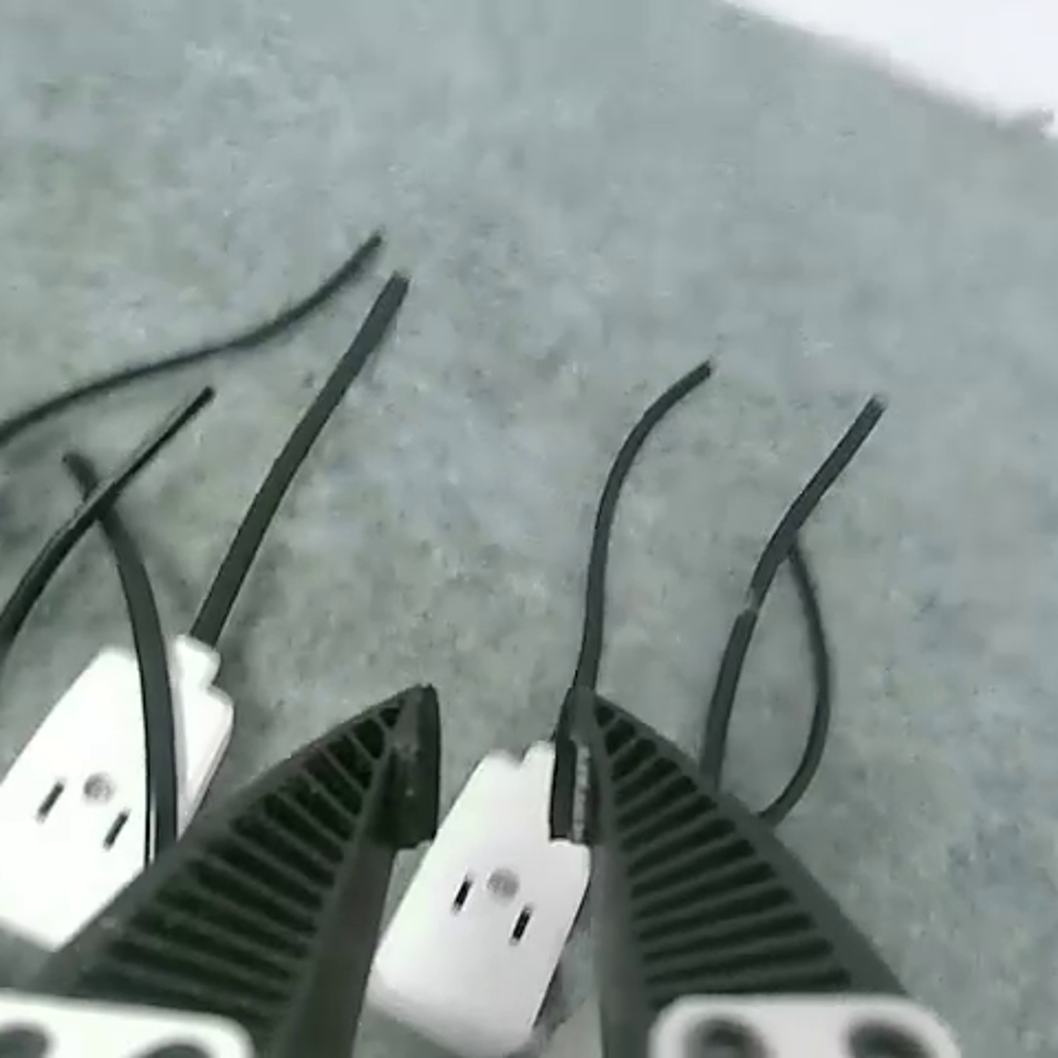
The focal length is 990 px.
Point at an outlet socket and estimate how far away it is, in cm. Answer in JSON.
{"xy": [486, 915], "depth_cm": 18.4}
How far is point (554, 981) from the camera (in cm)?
19.7
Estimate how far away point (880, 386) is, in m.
0.317
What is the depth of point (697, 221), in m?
0.335
